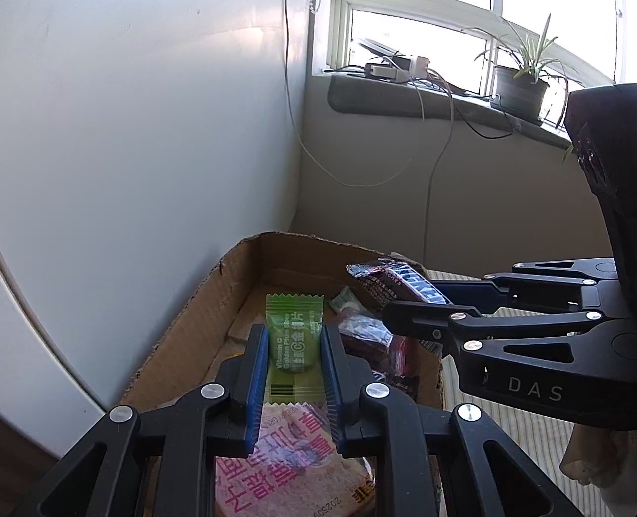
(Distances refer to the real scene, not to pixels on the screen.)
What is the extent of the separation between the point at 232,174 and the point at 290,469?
0.815ft

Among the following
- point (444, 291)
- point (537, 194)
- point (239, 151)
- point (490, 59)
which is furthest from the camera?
point (490, 59)

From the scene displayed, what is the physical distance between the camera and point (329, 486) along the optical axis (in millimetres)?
116

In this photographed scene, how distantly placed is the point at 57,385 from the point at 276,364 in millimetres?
97

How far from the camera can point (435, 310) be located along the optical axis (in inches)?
5.32

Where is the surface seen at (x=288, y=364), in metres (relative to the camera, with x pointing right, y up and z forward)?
(-0.011, -0.040, 0.110)

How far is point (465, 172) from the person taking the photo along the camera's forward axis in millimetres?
589

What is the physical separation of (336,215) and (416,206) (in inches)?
7.33

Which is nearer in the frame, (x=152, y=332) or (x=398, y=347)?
(x=152, y=332)

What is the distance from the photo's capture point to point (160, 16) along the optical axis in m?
0.109

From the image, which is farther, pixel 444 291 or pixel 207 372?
pixel 207 372

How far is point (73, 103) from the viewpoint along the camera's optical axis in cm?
7.9

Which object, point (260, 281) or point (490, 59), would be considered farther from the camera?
point (490, 59)

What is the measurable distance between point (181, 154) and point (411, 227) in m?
0.592

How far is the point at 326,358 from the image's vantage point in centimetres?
9.9

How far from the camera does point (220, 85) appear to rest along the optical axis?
20.8 cm

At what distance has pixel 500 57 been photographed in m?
0.966

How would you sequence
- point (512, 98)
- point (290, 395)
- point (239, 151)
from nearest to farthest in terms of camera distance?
point (290, 395) < point (239, 151) < point (512, 98)

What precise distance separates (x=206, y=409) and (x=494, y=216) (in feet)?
2.388

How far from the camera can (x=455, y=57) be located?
3.384ft

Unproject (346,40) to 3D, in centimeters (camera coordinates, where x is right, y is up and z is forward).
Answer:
(13.6, 90.0, 102.3)

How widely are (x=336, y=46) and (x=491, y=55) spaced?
2.342 feet

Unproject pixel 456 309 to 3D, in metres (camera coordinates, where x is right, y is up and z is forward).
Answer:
(0.063, -0.023, 0.127)
